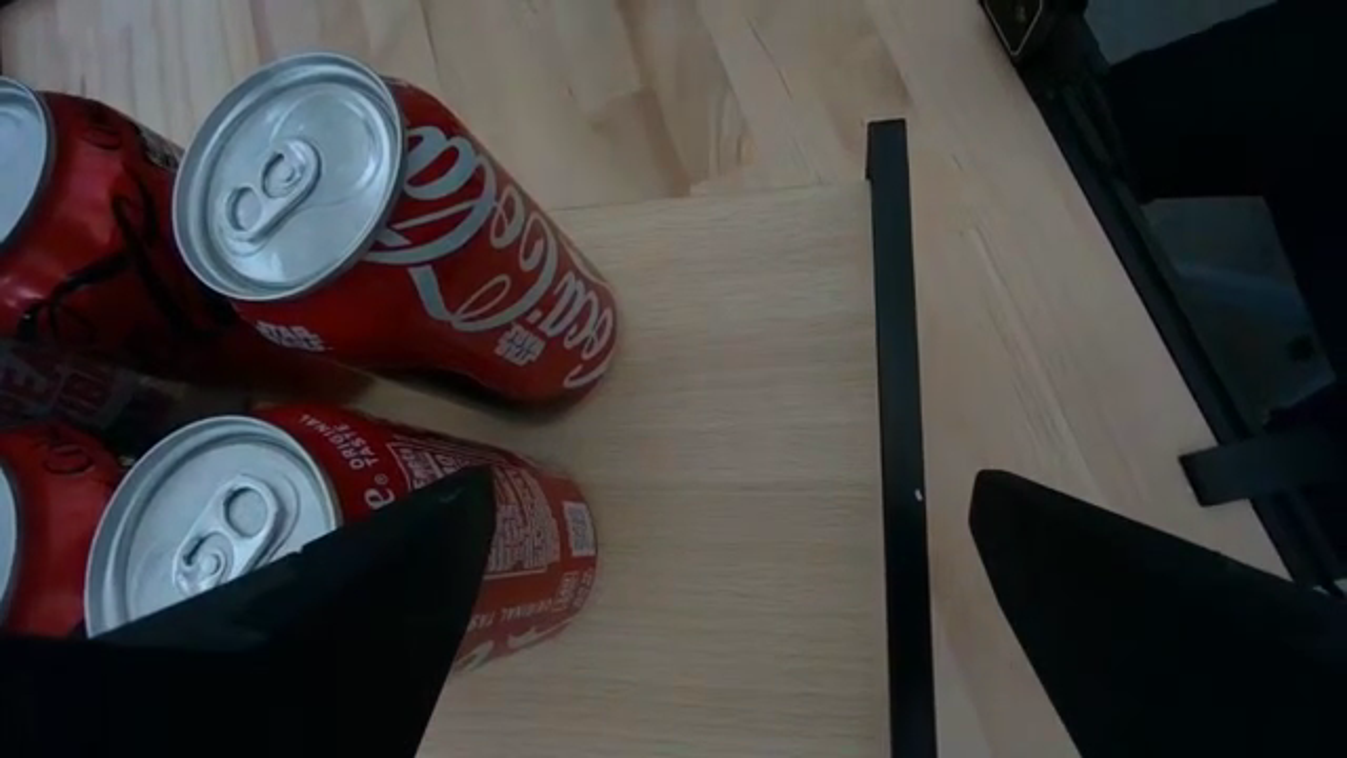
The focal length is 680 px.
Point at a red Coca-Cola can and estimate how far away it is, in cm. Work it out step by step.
Location: (375, 245)
Edge pixels: (312, 350), (487, 154)
Apparent size = √((487 − 312)² + (350 − 154)²) = 263 px
Actual size ≈ 5.4 cm
Depth = focal length × actual size ÷ apparent size = 680 × 5.4 ÷ 263 = 14.0 cm
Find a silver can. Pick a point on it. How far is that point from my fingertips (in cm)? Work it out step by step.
Where the fingertips would meet: pixel (740, 504), depth ≈ 11.0 cm
Silver can: pixel (222, 504), depth ≈ 11.9 cm
Ahead = object depth − fingertip depth = 11.9 − 11.0 = 0.9 cm
Right of the fingertips ≈ -9.0 cm
Down from the fingertips ≈ 0.2 cm
Total distance = √(ahead² + right² + down²) = √(0.9² + (-9.0)² + 0.2²) = 9.0 cm
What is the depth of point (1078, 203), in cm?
35.9
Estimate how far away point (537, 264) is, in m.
0.164
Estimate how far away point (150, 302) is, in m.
0.172
